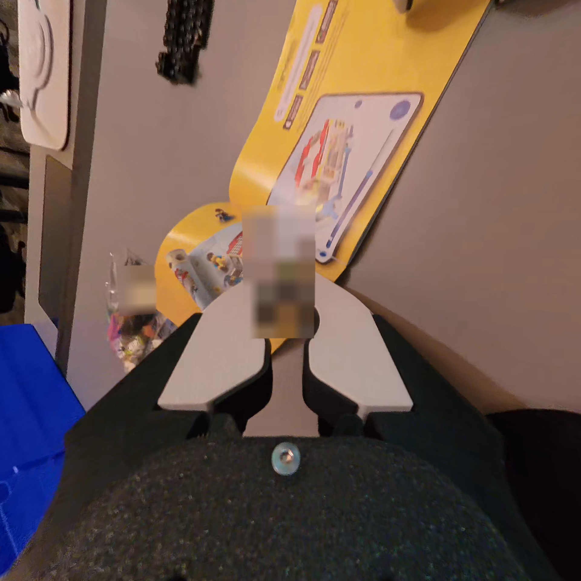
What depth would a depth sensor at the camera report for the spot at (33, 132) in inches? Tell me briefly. 14.2 inches from the camera.
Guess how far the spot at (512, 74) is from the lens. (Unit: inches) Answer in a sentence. I'd say 4.1 inches.
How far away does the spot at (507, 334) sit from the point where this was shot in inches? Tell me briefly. 4.5 inches, roughly.
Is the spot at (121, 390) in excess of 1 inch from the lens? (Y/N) Y
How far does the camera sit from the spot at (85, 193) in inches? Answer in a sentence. I'd estimate 12.1 inches.
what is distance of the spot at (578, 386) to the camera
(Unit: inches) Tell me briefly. Roughly 4.1 inches.
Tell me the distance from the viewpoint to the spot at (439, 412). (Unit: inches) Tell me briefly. Looks like 2.4 inches.
